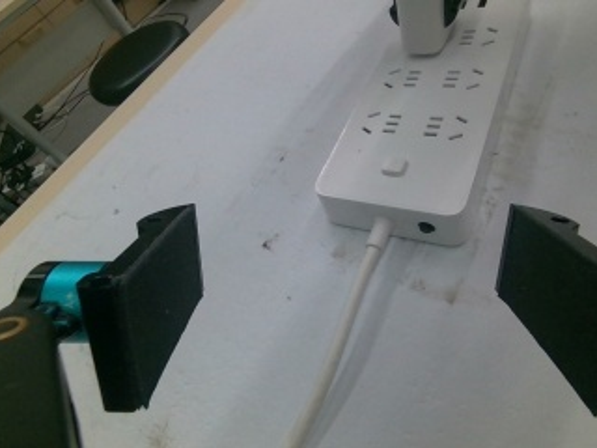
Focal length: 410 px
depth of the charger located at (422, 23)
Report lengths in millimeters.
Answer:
253
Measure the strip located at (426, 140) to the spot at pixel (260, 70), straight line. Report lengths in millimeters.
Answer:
220
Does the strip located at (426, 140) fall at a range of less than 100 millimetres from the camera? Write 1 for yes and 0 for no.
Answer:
0
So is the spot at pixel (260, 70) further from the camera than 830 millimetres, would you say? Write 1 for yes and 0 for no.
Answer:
0
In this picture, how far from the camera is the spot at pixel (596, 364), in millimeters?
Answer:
71
